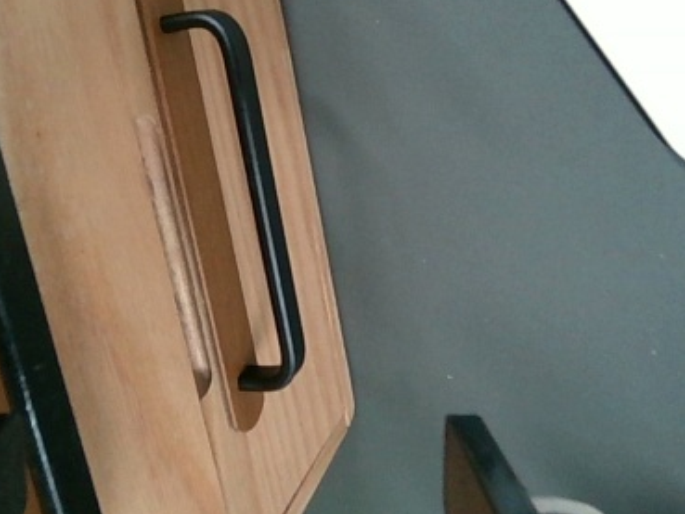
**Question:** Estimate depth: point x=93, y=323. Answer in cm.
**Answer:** 23.7

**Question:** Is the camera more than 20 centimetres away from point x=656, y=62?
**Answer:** yes

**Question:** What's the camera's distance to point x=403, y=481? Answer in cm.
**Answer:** 50.2

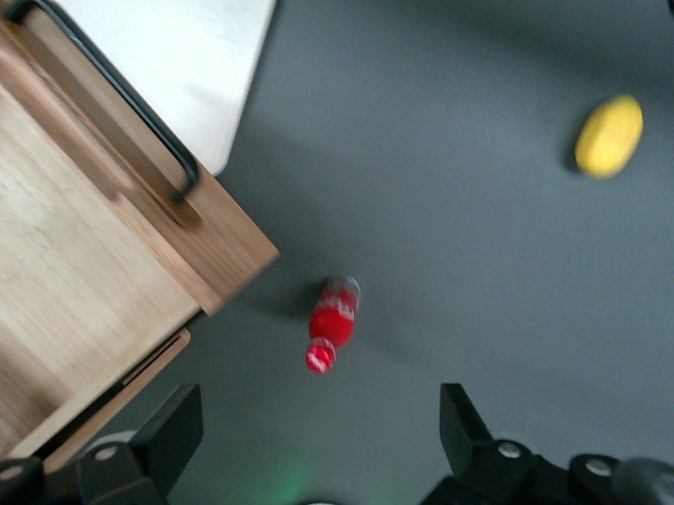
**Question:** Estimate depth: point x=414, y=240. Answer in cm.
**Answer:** 55.8

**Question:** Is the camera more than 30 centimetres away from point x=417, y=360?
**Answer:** yes

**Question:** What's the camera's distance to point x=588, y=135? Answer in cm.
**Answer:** 47.1

